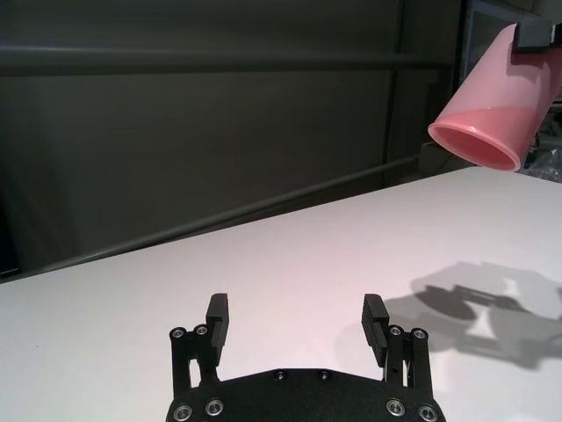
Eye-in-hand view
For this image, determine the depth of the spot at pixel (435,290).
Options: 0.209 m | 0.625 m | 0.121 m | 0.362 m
0.362 m
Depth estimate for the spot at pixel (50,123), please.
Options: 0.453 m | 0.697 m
0.697 m
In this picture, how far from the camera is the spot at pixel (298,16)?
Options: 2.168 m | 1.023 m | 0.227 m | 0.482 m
1.023 m
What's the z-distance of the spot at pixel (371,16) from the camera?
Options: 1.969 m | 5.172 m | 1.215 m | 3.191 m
1.215 m
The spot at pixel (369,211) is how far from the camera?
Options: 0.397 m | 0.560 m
0.560 m
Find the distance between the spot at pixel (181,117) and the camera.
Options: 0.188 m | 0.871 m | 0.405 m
0.871 m
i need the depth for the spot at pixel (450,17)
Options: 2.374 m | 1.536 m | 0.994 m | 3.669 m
1.536 m
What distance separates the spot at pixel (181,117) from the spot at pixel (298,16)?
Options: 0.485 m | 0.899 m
0.485 m
